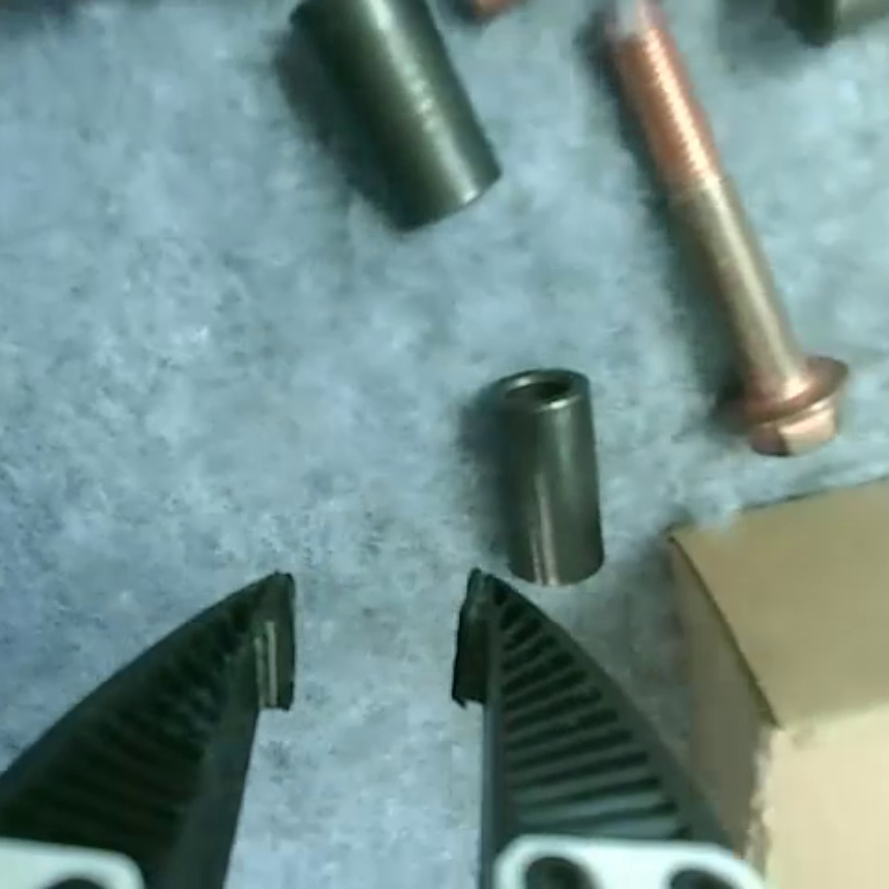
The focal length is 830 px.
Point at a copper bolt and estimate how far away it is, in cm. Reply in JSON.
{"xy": [788, 402], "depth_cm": 13.5}
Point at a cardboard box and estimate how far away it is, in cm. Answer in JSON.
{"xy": [804, 593], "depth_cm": 13.0}
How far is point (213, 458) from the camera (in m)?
0.155
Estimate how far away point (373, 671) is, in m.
0.174
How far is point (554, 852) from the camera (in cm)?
7.5
